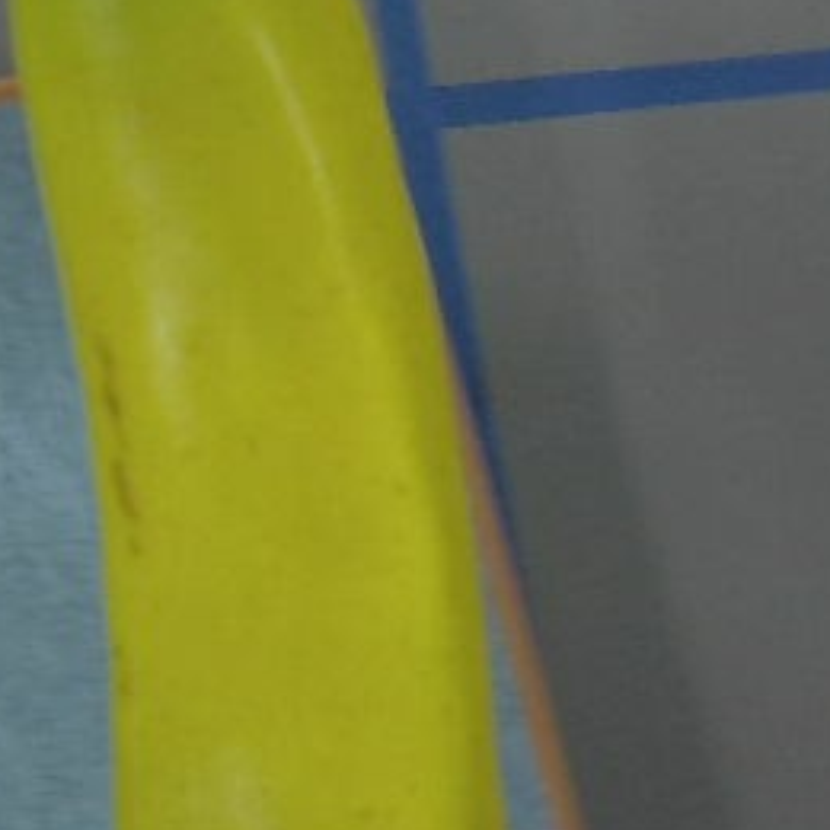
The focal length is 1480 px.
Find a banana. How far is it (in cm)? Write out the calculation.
Position in the image: (221, 451)
Edges: (88, 407), (444, 350)
Size in pixels = sqrt((444 - 88)**2 + (407 - 350)**2) = 361 px
Physical size ~ 3.7 cm
Depth = focal length * physical size / size in pixels = 1480 * 3.7 / 361 = 15.2 cm
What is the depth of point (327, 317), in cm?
14.7
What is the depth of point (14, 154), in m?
0.278
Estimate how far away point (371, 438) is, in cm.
14.7
